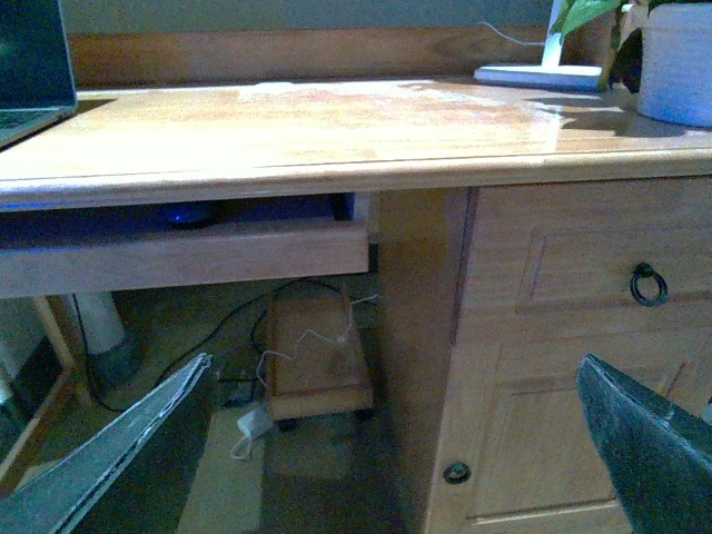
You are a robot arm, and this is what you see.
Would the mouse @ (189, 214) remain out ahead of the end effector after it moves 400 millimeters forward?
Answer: No
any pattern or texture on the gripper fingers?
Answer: Yes, they have a fine ribbed texture.
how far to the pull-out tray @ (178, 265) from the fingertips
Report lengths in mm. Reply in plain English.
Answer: The pull-out tray @ (178, 265) is located 330 millimeters from the end effector's fingertips.
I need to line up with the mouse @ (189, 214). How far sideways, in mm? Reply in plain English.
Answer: With respect to the gripper tips, the lateral displacement of the mouse @ (189, 214) is 152 millimeters left.
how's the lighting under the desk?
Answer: Dim and shadowy.
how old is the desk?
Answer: Can't tell the desk's age from a photo.
